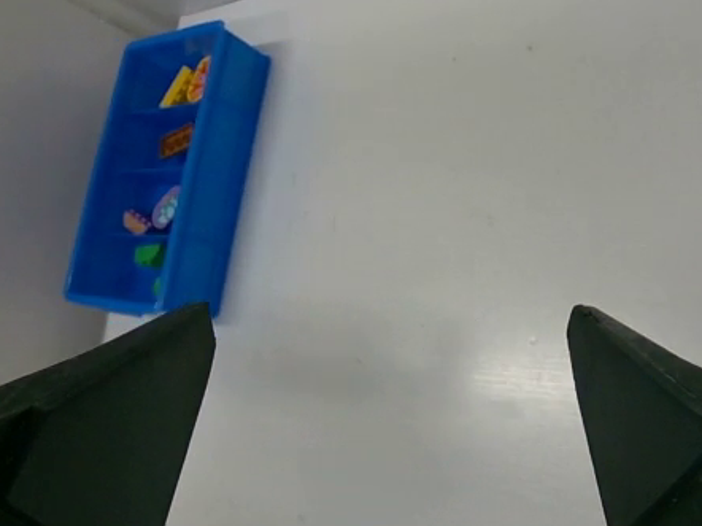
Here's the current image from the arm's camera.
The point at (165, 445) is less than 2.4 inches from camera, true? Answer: No.
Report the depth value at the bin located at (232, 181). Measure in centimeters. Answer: Roughly 75.3 centimeters.
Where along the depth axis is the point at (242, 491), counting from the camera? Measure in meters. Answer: Roughly 0.670 meters.
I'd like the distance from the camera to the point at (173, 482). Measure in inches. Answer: Roughly 5.3 inches.
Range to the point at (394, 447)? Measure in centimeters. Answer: Roughly 56.9 centimeters.
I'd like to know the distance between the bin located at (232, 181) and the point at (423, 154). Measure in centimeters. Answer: Roughly 25.1 centimeters.
